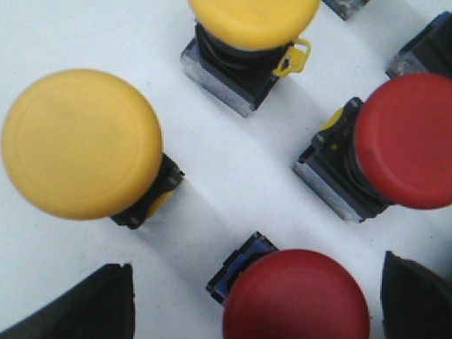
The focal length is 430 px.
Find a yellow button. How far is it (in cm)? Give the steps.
Position in the image: (82, 142)
Edge pixels: (81, 69), (81, 219)
Apparent size = 219 − 69 = 150 px
True size ≈ 3.7 cm
Distance from the camera = focal length × true size ÷ apparent size = 430 × 3.7 ÷ 150 = 10.6 cm
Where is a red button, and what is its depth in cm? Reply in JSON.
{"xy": [296, 320], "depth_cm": 10.8}
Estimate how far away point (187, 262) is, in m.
0.179
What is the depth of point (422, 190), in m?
0.115
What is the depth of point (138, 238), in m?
0.177
